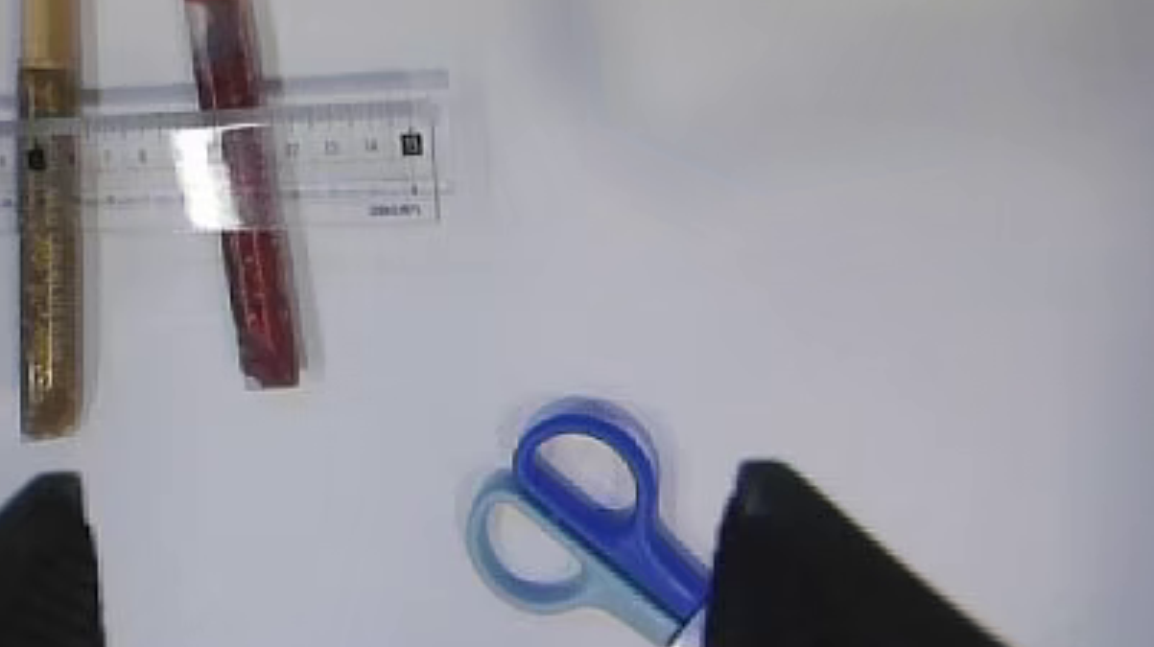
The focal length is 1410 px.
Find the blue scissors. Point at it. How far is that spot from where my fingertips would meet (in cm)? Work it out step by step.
Where the fingertips would meet: pixel (394, 506), depth: about 12.1 cm
Blue scissors: pixel (637, 573), depth: about 33.0 cm
Forward = object depth - fingertip depth = 33.0 - 12.1 = 20.9 cm
Right of the fingertips: about 5.5 cm
Down from the fingertips: about 5.9 cm
Distance = sqrt(forward^2 + right^2 + down^2) = sqrt(20.9^2 + 5.5^2 + 5.9^2) = 22.4 cm
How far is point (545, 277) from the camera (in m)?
0.33
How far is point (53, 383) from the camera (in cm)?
37.0
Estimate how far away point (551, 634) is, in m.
0.34
